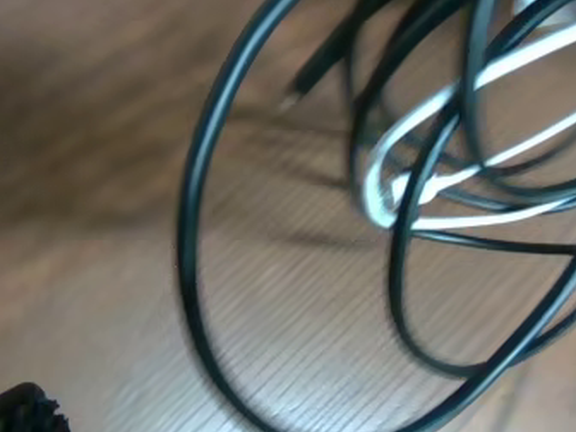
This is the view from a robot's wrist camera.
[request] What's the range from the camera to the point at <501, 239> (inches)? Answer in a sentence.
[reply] Seen from the camera, the point at <501, 239> lies at a depth of 11.4 inches.
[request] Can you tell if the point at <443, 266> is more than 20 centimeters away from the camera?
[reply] Yes
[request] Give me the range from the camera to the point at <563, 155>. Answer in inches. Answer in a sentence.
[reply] The depth of the point at <563, 155> is 12.3 inches.
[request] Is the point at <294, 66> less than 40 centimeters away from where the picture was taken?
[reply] Yes
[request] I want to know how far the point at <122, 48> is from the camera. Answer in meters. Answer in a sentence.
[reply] The range from the camera to the point at <122, 48> is 0.246 meters.
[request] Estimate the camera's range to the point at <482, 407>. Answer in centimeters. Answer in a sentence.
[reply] The camera sees the point at <482, 407> at a depth of 27.3 centimeters.
